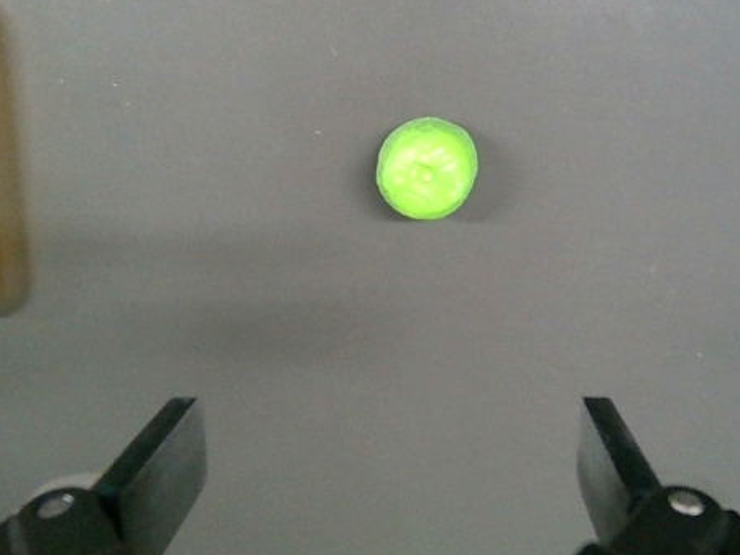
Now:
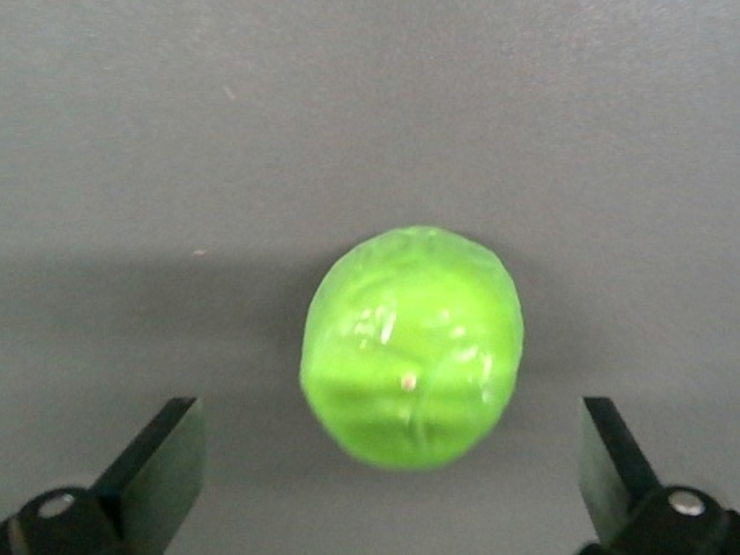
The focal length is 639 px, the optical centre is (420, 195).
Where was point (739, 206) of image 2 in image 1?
[590, 105]
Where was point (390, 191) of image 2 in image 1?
[413, 99]
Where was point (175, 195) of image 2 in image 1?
[304, 102]
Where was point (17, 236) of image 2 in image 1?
[223, 125]
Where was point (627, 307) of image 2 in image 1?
[534, 157]
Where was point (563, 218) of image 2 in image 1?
[501, 112]
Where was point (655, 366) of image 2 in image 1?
[548, 187]
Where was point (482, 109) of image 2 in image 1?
[460, 57]
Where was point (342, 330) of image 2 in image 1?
[397, 158]
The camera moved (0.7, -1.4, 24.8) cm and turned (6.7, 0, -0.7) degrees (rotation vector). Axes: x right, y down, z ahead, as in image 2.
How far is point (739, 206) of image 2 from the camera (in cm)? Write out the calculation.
Match in image 1: (590, 105)
Lens distortion: small
With the camera's turn undone = (590, 105) rotated by (-6.7, 0, 0.7) degrees = (589, 182)
Disparity in x = 589 - 739 = -150 px
Pixels from centre = 589 - 420 = 169 px
Depth = (focal length * move right - pixels from centre * move ahead) / disparity = (639 * 0.7 - 169 * 24.8) / (-150) = (447.3 - 4191.2) / (-150) = -3743.9 / (-150) = 25.0 cm
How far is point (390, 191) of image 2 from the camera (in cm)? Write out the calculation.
Match in image 1: (413, 99)
Lens distortion: small
With the camera's turn undone = (413, 99) rotated by (-6.7, 0, 0.7) degrees = (414, 174)
Disparity in x = 414 - 390 = 24 px
Pixels from centre = 414 - 420 = -6 px
Depth = (focal length * move right - pixels from centre * move ahead) / disparity = (639 * 0.7 - (-6) * 24.8) / 24 = (447.3 - (-148.8)) / 24 = 596.1 / 24 = 24.8 cm
